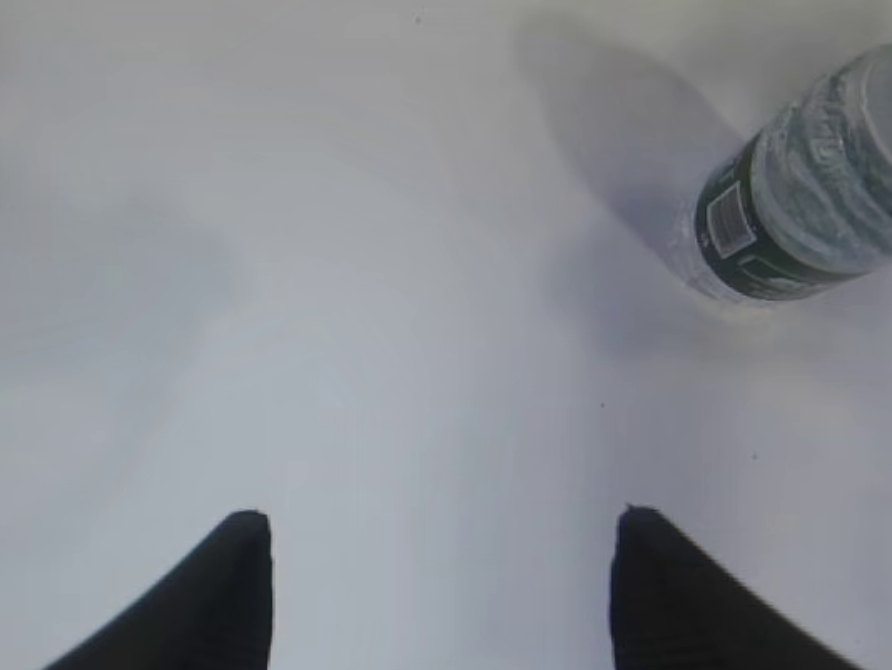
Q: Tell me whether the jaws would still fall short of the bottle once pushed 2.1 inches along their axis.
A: yep
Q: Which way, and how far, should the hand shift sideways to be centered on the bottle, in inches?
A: 4.4 inches right
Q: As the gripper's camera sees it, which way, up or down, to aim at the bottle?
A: up
